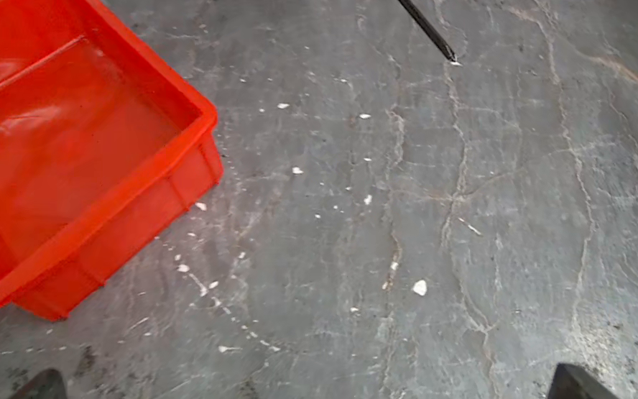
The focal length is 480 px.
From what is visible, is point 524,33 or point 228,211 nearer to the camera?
point 228,211

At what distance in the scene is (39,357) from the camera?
0.856ft

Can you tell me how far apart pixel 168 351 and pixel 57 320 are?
0.065 m

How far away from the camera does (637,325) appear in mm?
253

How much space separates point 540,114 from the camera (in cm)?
31.7

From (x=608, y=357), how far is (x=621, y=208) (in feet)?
0.270

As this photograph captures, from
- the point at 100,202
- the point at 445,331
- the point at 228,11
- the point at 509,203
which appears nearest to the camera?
the point at 100,202

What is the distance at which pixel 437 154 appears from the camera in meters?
0.306

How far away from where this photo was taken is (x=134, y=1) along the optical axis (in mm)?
397

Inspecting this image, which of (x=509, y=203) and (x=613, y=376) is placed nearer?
(x=613, y=376)

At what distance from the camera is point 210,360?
0.839ft

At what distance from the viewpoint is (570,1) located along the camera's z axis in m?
0.366

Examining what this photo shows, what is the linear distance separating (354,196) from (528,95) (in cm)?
14.0

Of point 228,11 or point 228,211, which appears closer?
point 228,211

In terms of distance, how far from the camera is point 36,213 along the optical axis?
299 millimetres

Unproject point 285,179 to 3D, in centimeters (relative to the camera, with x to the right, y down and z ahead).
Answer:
(-2.1, -1.4, 30.3)

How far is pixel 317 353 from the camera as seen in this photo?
0.834 feet

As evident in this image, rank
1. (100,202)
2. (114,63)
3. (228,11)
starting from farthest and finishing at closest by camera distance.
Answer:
(228,11) → (114,63) → (100,202)

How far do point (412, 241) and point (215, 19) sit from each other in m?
0.233

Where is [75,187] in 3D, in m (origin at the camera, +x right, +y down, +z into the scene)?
(-0.156, -0.009, 0.307)

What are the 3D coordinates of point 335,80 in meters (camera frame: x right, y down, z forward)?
(0.011, -0.081, 0.340)

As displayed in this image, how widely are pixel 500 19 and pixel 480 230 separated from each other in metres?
0.173

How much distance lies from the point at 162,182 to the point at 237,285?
67mm
